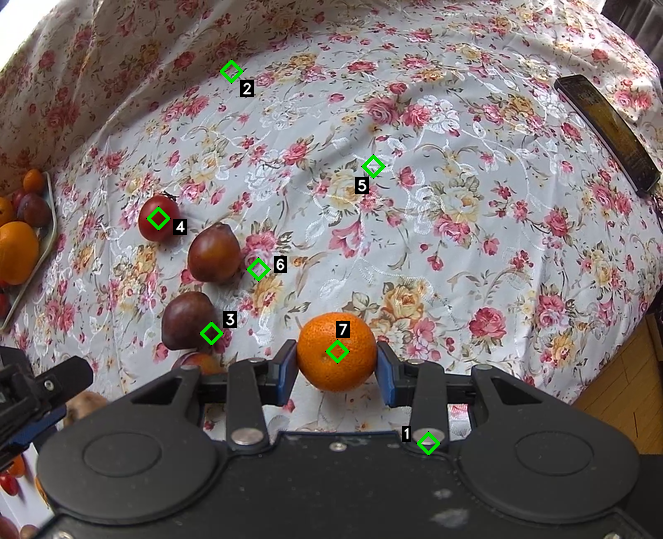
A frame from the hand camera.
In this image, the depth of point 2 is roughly 26.3 cm.
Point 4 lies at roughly 19.2 cm from the camera.
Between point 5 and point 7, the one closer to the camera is point 7.
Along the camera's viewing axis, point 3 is 18.1 cm out.
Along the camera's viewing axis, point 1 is 5.4 cm out.
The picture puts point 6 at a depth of 19.9 cm.
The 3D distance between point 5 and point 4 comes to 16.0 cm.
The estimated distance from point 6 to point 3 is 5.2 cm.
